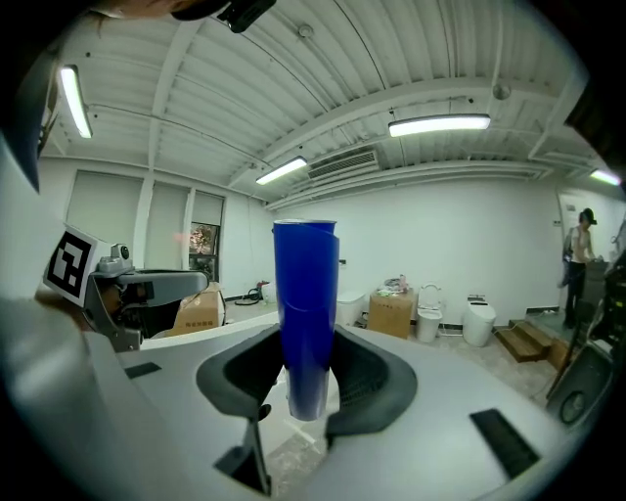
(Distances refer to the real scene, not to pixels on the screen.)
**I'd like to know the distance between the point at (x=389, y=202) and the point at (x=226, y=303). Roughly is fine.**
3.8 m

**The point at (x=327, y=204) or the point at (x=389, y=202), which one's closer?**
The point at (x=389, y=202)

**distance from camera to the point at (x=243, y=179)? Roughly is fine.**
2.9 m

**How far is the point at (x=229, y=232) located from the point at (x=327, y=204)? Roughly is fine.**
2.3 m

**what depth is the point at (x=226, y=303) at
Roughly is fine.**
2.9 m

